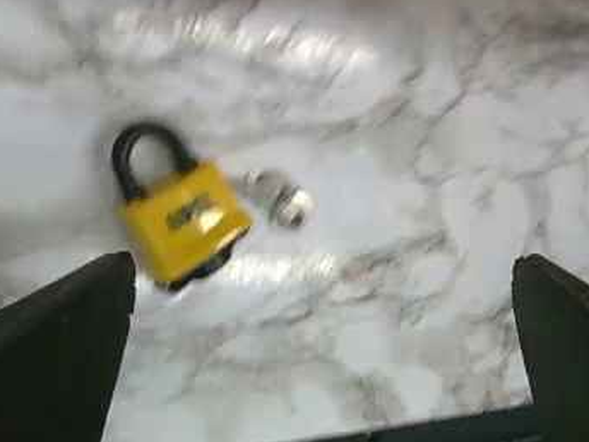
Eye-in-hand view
extra depth of the spot at pixel 168,235 over the spot at pixel 545,365 (mm) ... 159
extra depth of the spot at pixel 399,331 over the spot at pixel 170,125 (mm) ... 92
extra depth of the spot at pixel 172,369 over the spot at pixel 139,201 (mm) ... 46
the spot at pixel 52,417 z distance from camera (mm) ... 114
